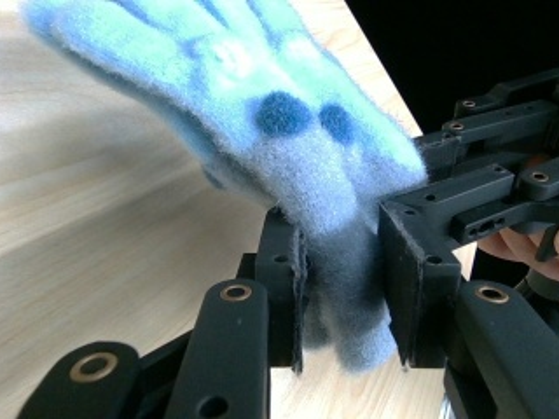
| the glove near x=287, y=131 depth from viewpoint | 79 millimeters |
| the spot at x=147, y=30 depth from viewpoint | 82 millimeters |
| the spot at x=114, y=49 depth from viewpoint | 80 millimeters |
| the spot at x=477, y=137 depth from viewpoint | 142 millimeters |
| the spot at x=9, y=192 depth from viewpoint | 124 millimeters |
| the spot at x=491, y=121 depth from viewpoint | 143 millimeters |
